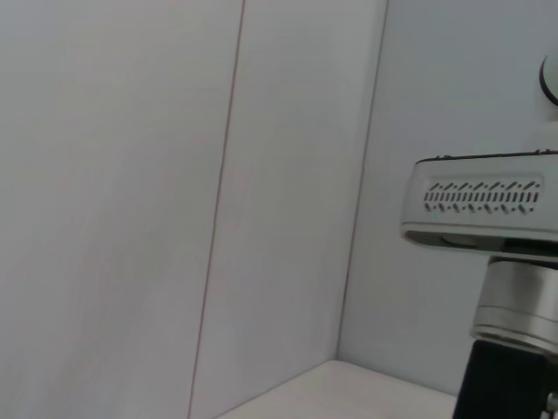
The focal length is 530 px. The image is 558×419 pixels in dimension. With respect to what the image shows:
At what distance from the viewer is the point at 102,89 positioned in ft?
1.170

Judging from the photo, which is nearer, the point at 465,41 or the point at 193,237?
the point at 193,237

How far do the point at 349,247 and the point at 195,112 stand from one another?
0.424m

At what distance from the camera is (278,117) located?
57.0cm

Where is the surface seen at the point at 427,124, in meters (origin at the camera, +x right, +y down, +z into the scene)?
(0.223, -0.126, 0.770)

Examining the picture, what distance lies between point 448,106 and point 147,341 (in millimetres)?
539

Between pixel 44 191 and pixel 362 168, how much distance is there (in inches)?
21.65

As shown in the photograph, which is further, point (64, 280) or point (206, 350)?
point (206, 350)

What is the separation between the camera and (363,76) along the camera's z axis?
2.471 feet

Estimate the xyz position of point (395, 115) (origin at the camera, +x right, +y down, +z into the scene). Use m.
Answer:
(0.181, -0.143, 0.789)

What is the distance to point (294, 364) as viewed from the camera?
2.294 ft

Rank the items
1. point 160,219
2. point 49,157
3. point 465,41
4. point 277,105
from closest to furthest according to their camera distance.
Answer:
point 49,157 → point 160,219 → point 277,105 → point 465,41

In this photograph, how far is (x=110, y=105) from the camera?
36.4 cm

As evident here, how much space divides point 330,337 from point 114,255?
0.472 meters

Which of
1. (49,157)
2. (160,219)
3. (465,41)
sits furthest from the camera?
(465,41)

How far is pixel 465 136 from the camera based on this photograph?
749mm

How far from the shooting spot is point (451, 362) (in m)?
0.759

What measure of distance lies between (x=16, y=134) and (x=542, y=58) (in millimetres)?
662

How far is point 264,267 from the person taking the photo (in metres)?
0.594

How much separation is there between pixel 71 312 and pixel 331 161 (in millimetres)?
425

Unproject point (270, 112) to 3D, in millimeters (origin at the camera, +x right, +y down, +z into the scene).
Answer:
(-3, -104, 554)

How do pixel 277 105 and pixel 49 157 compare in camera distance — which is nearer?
pixel 49 157

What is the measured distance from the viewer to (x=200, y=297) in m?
0.496
